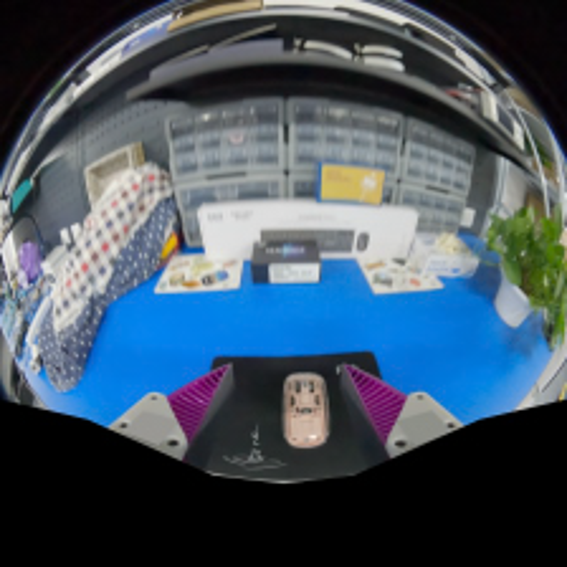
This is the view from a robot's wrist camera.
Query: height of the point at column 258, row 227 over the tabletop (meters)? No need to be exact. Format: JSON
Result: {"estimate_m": 0.09}
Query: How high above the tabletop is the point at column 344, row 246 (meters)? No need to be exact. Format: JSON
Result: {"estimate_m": 0.04}
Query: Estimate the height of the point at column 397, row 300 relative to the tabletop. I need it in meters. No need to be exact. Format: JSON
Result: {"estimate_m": 0.00}
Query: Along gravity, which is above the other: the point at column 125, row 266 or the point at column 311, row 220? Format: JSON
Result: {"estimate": "point at column 311, row 220"}
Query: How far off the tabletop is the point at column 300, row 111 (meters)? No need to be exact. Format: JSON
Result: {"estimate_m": 0.36}
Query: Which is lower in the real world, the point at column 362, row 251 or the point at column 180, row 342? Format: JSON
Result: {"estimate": "point at column 180, row 342"}
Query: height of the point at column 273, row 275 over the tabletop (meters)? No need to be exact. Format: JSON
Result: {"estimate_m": 0.02}
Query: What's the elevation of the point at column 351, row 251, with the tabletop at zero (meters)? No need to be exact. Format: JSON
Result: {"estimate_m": 0.02}
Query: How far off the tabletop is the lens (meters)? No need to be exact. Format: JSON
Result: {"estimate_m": 0.30}
